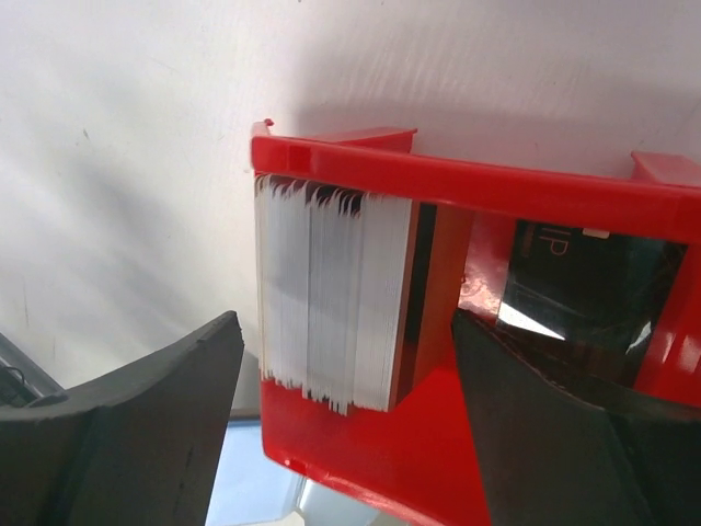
If a person described the white card at (x=330, y=297) as being to the left of the dark glossy card at (x=581, y=285) here, did they get it right? Yes
If the white card at (x=330, y=297) is nudged a bit to the left in the camera view, does the horizontal gap between it and the dark glossy card at (x=581, y=285) shrink? No
